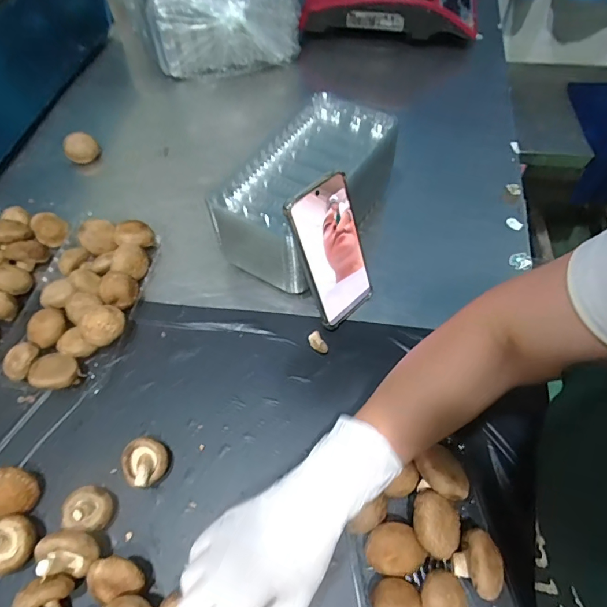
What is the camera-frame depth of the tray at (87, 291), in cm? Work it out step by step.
Edge pixels: (95, 218), (61, 389)
Physical size across the view: about 20.1 cm
Size in the image = sqrt((95 - 61)^2 + (389 - 218)^2) = 174 px
Focal length: about 430 px
Distance = focal length * physical size / size in the image = 430 * 20.1 / 174 = 49.7 cm
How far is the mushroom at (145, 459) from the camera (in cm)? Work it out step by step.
Edge pixels: (144, 436), (144, 488)
Physical size across the view: about 4.8 cm
Size in the image = 488 - 436 = 52 px
Distance = focal length * physical size / size in the image = 430 * 4.8 / 52 = 39.7 cm
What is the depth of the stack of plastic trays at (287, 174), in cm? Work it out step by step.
Edge pixels: (370, 108), (240, 269)
Physical size across the view: about 25.8 cm
Size in the image = sqrt((370 - 240)^2 + (269 - 108)^2) = 207 px
Distance = focal length * physical size / size in the image = 430 * 25.8 / 207 = 53.6 cm
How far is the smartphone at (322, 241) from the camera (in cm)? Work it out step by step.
Edge pixels: (311, 186), (354, 311)
Physical size across the view: about 13.8 cm
Size in the image = sqrt((354 - 311)^2 + (311 - 186)^2) = 132 px
Distance = focal length * physical size / size in the image = 430 * 13.8 / 132 = 45.0 cm
